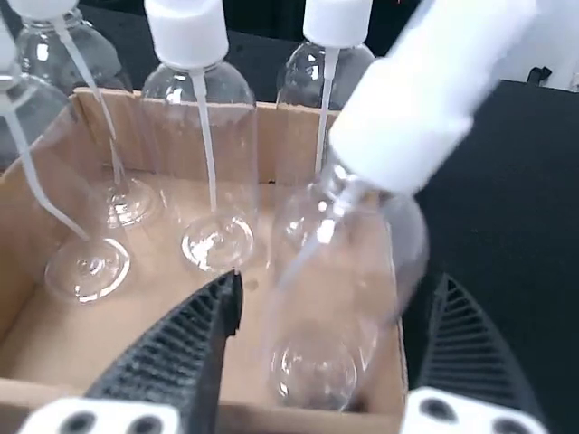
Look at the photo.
distance the spot at pixel (28, 338) and the spot at pixel (439, 198)
Report lengths in cm.
22.1

How much distance separates the camera from the spot at pixel (23, 370) (cm)?
17.1

What distance separates the spot at pixel (564, 55) from the camera (cm)?
125.2

Tell me the distance from the viewpoint to the spot at pixel (439, 198). Report lengths in cm.
24.1

